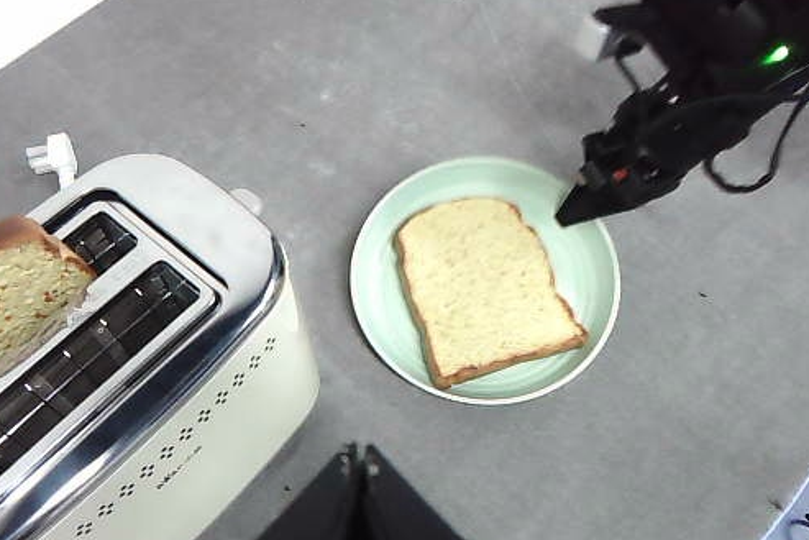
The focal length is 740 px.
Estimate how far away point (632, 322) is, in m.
0.566
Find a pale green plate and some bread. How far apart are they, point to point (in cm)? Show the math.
Pale green plate: pixel (581, 251), depth ≈ 59.7 cm
Bread: pixel (489, 311), depth ≈ 56.7 cm
Gap across the image ≈ 9.2 cm
Depth gap = 59.7 − 56.7 = 3.0 cm
Distance = √(gap across the image² + depth gap²) = √(9.2² + 3.0²) = 9.7 cm
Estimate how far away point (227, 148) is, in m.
0.679
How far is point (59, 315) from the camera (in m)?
0.404
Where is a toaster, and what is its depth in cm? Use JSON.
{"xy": [35, 498], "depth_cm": 35.0}
